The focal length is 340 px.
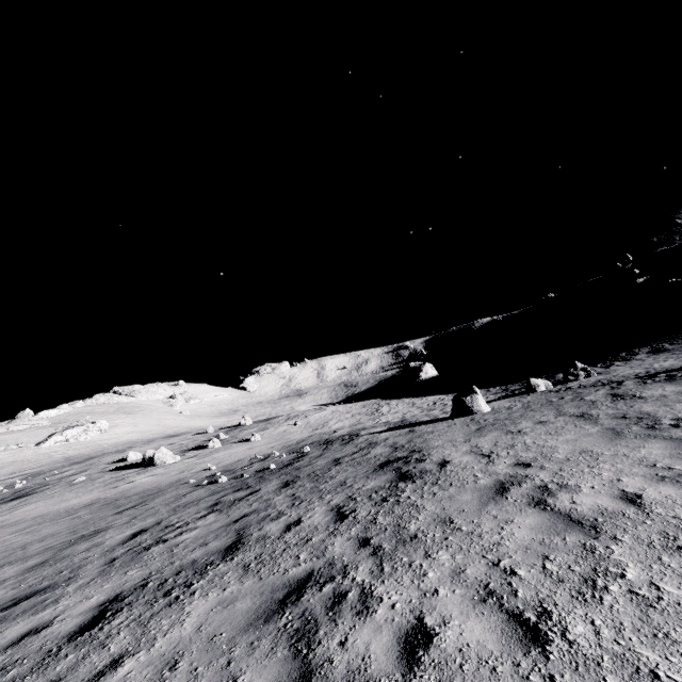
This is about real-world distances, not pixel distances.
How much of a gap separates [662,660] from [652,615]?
20.0 inches

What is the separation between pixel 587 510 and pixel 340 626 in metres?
3.92

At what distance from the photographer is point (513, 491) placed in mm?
6227

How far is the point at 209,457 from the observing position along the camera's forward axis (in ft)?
75.7

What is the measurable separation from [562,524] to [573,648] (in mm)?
2229

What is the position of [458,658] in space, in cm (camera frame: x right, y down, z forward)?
(105, 283, 304)

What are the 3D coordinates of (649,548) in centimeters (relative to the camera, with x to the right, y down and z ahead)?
(358, 241, 396)

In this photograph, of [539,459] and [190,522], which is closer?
[539,459]

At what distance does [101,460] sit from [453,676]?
128 feet

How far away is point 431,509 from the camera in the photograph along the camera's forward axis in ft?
20.4

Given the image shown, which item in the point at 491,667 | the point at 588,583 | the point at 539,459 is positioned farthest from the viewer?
the point at 539,459

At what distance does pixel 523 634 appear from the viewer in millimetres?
3143

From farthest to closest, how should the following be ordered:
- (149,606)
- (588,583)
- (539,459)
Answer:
1. (539,459)
2. (149,606)
3. (588,583)

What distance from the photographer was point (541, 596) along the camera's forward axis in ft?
11.7

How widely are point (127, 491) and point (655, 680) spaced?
64.7 ft

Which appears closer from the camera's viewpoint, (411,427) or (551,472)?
(551,472)

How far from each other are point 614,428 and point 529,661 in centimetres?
777

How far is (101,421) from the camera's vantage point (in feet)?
193

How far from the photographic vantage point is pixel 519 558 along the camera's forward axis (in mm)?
4254

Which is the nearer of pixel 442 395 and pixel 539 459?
pixel 539 459

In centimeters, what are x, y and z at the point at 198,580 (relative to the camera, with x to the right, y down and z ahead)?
(-232, 389, 555)

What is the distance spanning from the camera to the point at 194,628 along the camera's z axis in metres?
4.31

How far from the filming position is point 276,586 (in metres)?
4.85
